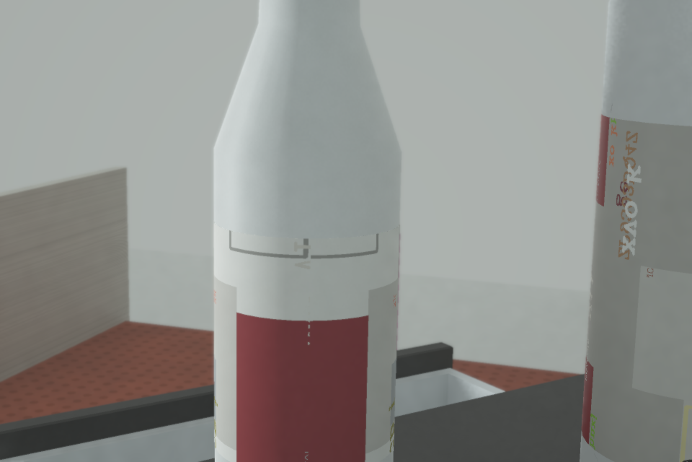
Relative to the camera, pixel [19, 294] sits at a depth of 151.0 cm.
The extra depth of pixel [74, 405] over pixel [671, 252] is 107.4 cm.
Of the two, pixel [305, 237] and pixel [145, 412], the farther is pixel [145, 412].
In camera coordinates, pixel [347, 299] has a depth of 32.7 cm.
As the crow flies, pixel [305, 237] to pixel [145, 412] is 28.0 cm.
